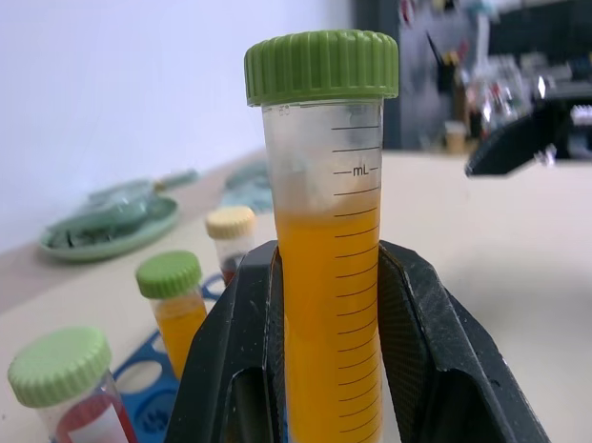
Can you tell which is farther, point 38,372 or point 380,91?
point 38,372

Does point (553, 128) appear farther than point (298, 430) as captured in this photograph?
Yes

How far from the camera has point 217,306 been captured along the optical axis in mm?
71

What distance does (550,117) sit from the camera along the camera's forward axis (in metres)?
0.225

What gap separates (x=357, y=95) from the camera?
0.073 m

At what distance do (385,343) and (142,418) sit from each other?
17.9 centimetres

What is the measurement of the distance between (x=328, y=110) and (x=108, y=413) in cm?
15.5

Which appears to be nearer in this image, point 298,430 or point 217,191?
point 298,430

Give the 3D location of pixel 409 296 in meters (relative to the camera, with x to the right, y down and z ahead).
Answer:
(0.021, 0.014, 0.071)

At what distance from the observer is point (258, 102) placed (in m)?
0.078

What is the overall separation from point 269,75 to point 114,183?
2.226 ft

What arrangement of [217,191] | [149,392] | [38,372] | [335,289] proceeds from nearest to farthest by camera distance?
[335,289]
[38,372]
[149,392]
[217,191]

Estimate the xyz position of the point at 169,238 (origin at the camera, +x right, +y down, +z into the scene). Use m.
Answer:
(-0.177, 0.025, 0.524)

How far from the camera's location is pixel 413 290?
2.84 inches

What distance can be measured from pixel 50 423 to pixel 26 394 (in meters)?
0.017

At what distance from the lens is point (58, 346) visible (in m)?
0.150

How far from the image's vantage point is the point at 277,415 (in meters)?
0.062

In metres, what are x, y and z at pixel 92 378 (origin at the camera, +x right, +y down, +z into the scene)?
(-0.079, 0.061, 0.144)

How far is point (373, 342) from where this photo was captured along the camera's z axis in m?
0.095

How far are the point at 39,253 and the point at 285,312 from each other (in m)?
0.562

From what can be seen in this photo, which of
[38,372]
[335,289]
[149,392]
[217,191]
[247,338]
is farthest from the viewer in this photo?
[217,191]

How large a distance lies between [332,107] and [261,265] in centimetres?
3.7

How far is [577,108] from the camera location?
0.702 ft
